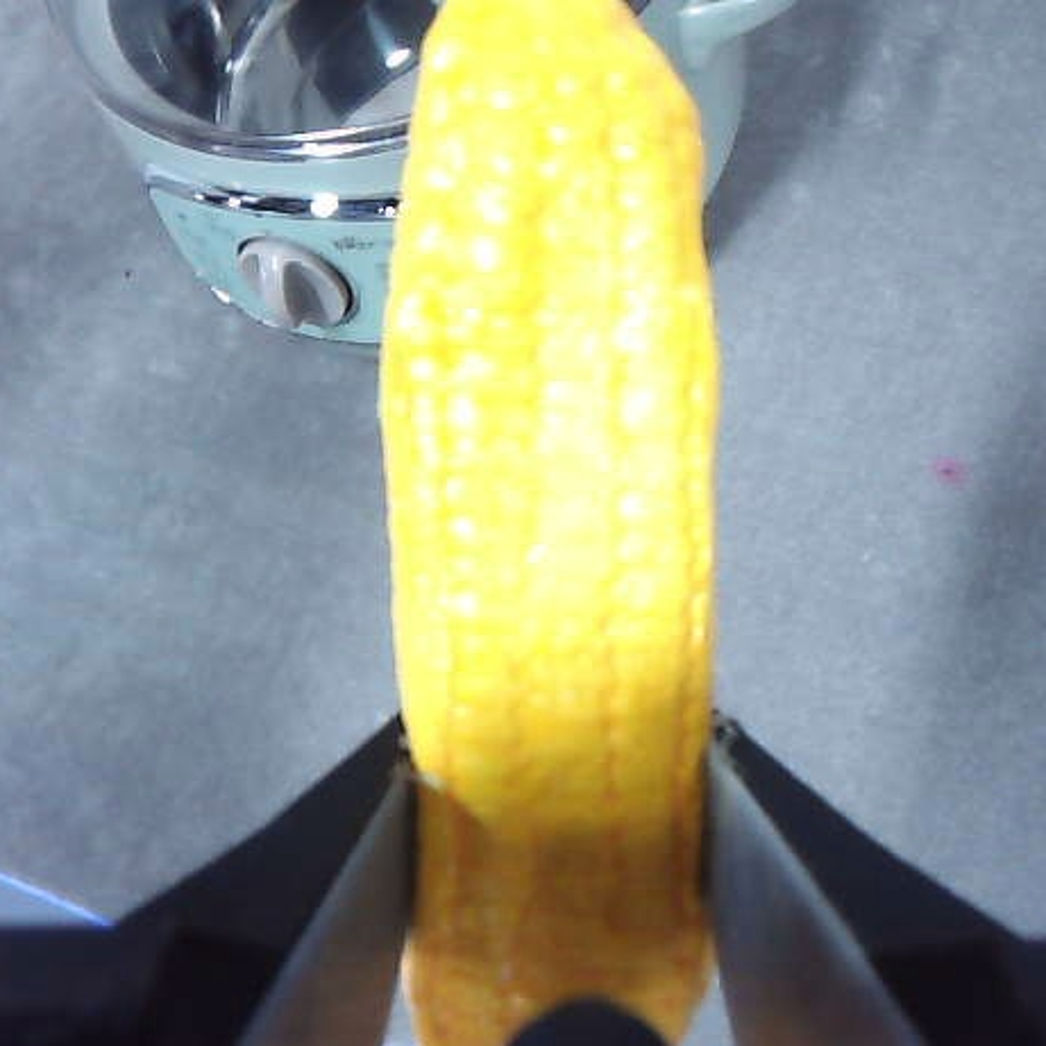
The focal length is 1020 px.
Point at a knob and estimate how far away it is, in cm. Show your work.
Location: (300, 289)
Edges: (268, 237), (325, 325)
Size in pixels = sqrt((325 - 268)**2 + (325 - 237)**2) = 105 px
Physical size ~ 3.7 cm
Distance = focal length * physical size / size in pixels = 1020 * 3.7 / 105 = 35.9 cm
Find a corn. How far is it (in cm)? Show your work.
Location: (547, 368)
Edges: (391, 544), (711, 544)
Size in pixels = 711 - 391 = 320 px
Physical size ~ 3.3 cm
Distance = focal length * physical size / size in pixels = 1020 * 3.3 / 320 = 10.5 cm
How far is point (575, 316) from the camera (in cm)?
10.2
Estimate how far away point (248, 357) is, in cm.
45.3
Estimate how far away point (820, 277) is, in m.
0.418
